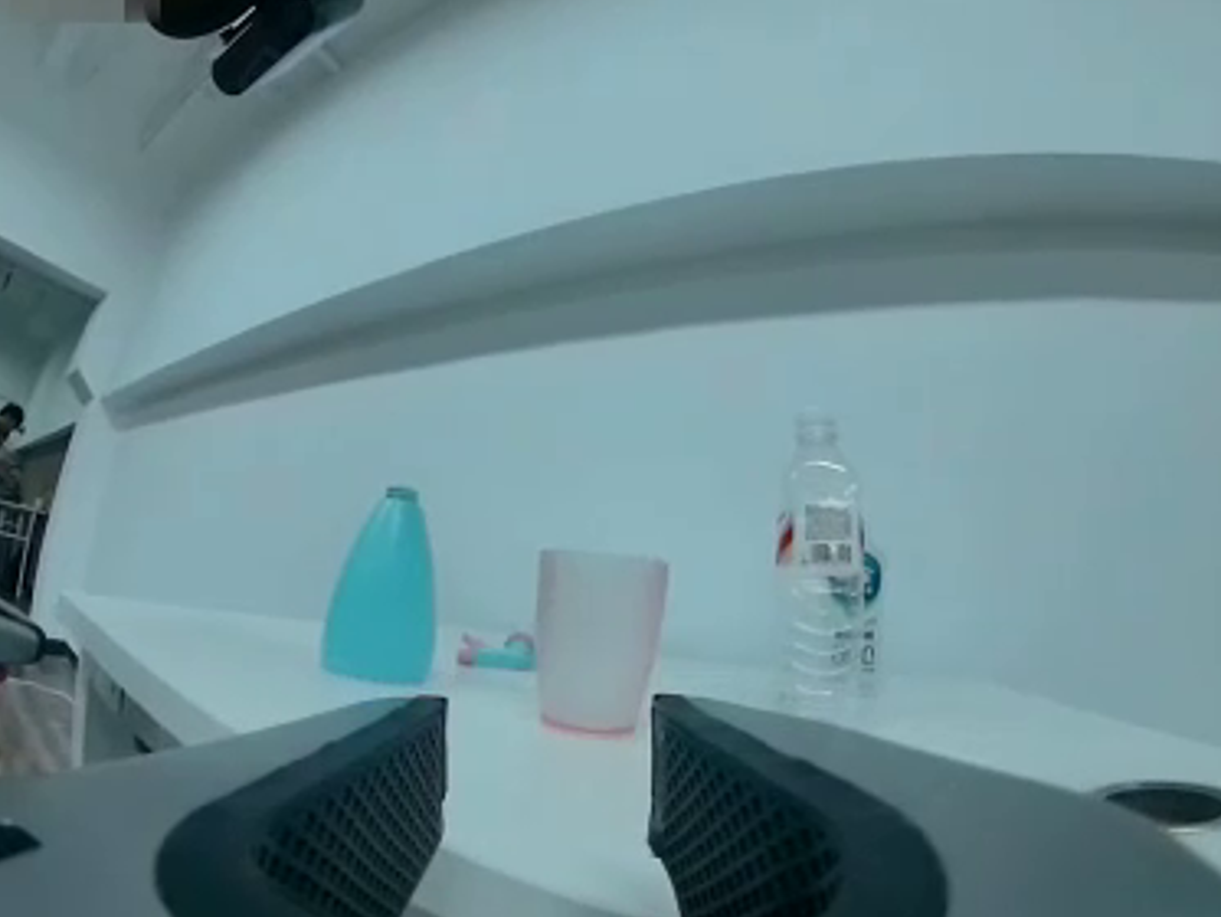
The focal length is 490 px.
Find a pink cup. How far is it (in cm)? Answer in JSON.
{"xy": [597, 636], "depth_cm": 25.5}
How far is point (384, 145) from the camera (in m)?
1.367
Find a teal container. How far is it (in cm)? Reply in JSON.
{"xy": [378, 587], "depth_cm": 32.6}
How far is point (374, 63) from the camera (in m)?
1.761
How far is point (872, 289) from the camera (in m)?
0.710
